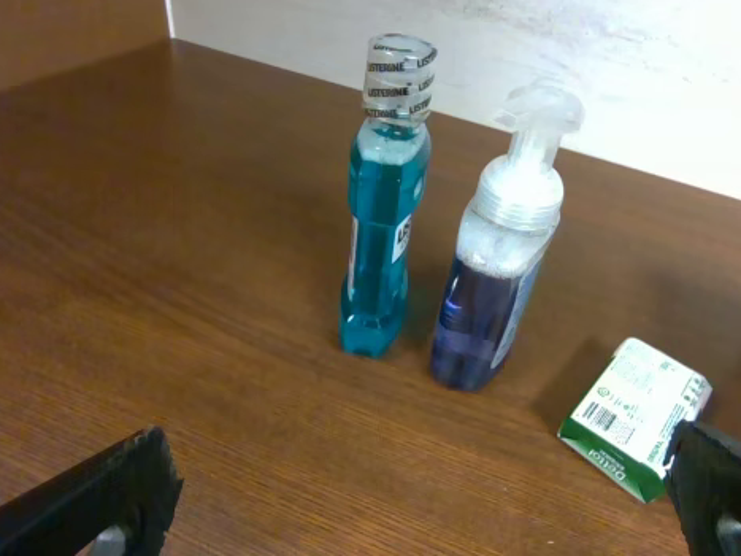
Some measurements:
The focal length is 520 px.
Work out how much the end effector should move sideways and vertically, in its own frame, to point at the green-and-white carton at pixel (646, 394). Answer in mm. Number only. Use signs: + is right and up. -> 122, -117
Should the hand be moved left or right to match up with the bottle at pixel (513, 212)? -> right
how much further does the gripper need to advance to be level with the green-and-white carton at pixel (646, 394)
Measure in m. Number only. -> 0.158
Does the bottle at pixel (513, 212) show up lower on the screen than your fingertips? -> no
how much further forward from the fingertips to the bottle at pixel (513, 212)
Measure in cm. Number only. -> 15.2
